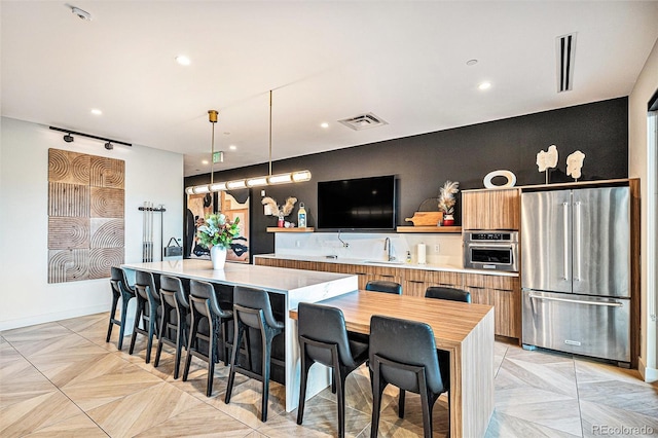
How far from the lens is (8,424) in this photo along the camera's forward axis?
240 cm

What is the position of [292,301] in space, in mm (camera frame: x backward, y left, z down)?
(-2525, 277, 628)

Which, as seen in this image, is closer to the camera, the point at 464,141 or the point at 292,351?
the point at 292,351

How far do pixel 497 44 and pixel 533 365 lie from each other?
3.04 metres

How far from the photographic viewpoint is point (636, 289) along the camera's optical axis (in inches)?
128

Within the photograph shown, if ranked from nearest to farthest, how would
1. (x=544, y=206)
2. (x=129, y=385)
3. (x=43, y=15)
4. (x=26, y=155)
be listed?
(x=43, y=15) < (x=129, y=385) < (x=544, y=206) < (x=26, y=155)

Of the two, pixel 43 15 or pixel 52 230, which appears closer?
pixel 43 15

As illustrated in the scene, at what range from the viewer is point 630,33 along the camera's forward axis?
2490 millimetres

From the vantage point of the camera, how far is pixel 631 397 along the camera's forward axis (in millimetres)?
2736

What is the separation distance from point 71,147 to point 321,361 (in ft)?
17.2

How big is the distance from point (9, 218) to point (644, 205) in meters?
7.37

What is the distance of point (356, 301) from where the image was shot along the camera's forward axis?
2.72 meters

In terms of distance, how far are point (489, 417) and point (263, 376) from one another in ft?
5.48

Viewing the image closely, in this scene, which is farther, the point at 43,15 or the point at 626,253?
the point at 626,253

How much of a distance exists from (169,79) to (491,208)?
3892 mm

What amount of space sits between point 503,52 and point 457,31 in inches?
22.5

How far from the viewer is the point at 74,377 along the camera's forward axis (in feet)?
10.2

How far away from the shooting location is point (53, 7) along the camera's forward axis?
2219 millimetres

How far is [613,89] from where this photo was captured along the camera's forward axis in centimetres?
348

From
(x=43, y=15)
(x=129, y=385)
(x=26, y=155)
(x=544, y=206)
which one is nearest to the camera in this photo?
(x=43, y=15)

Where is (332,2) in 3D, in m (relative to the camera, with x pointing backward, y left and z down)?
(-2.15, -0.02, -1.40)

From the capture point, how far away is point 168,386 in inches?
116

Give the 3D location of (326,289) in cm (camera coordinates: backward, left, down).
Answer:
(-283, 2, 60)
